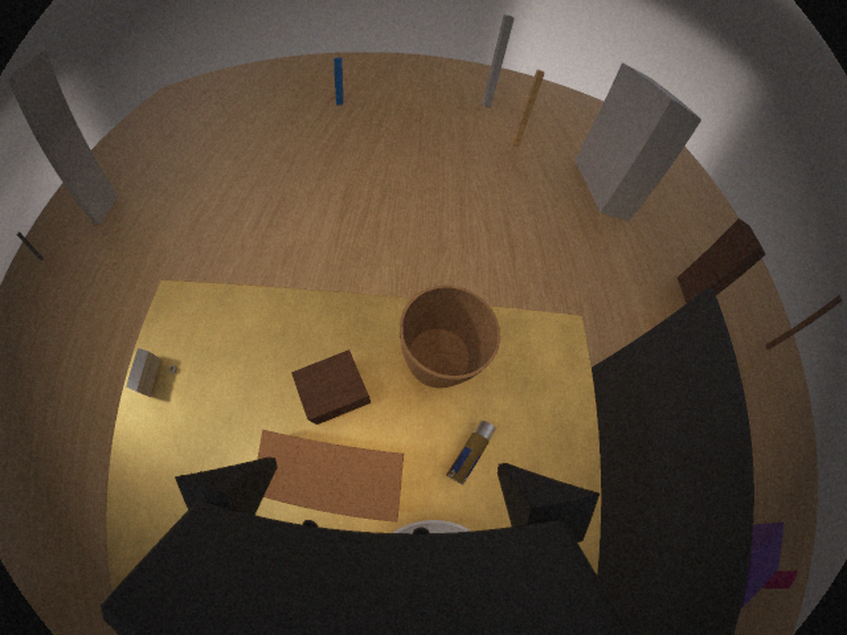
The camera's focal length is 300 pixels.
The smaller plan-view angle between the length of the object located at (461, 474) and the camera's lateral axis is 57 deg.
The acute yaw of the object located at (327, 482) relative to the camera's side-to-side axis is 5 deg.
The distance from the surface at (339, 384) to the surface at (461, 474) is 15.1 cm.
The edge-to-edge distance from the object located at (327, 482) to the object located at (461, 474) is 4.7 cm.
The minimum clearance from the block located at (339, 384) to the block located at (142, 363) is 21.8 cm.
